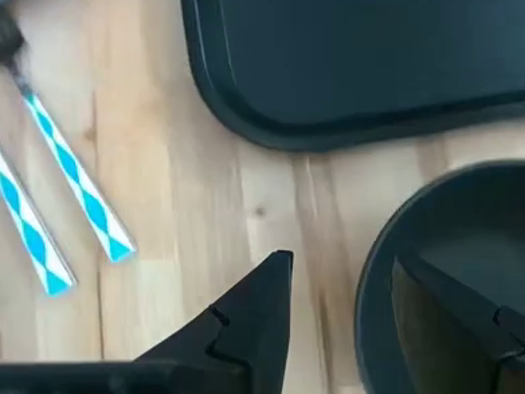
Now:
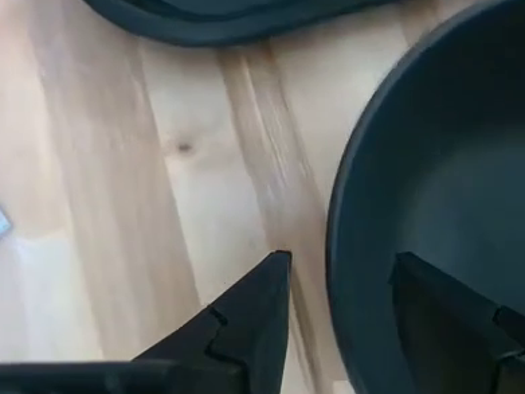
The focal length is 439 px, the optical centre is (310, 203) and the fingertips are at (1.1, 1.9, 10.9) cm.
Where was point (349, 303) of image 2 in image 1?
[366, 332]
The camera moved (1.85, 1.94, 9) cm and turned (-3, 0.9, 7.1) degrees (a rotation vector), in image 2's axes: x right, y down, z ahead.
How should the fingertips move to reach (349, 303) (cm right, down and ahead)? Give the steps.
Same point in image 1: (366, 332)
Lens distortion: small, but there's too little parallax to triangulate reliably
Depth by eye ~ 12.7 cm
Right of the camera = (x - centre x) * depth / focal length = (349 - 310) * 12.7 / 439 = 1.1 cm
Down from the camera = (y - centre y) * depth / focal length = (303 - 203) * 12.7 / 439 = 2.9 cm
Offset = (right, down, depth) - fingertips = (1.1, 2.9, 12.7) - (1.1, 1.9, 10.9) = (0.0, 1.0, 1.8) cm
Would closing now pinch that exact spot? maybe
